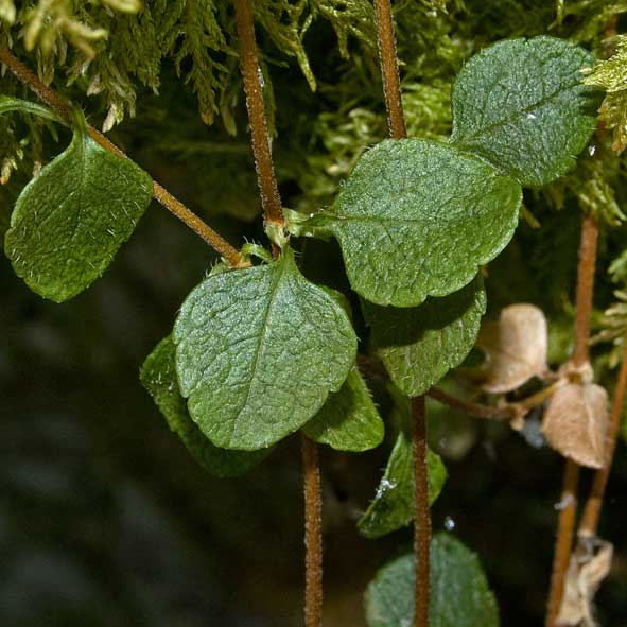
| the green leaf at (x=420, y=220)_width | 11 millimeters |
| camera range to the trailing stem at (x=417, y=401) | 89 millimeters |
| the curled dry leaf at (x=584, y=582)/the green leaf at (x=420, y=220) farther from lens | The curled dry leaf |
